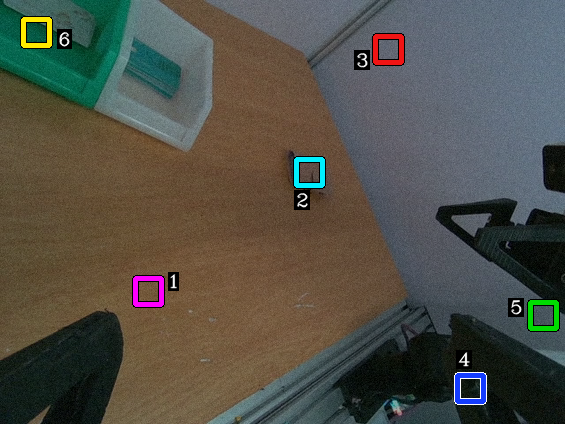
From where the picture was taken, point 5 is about 67 cm away.
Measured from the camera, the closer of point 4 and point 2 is point 4.
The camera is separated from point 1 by 37 cm.
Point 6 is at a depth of 39 cm.
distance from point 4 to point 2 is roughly 61 cm
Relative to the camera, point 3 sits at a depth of 85 cm.
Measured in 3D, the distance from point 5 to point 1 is 73 cm.
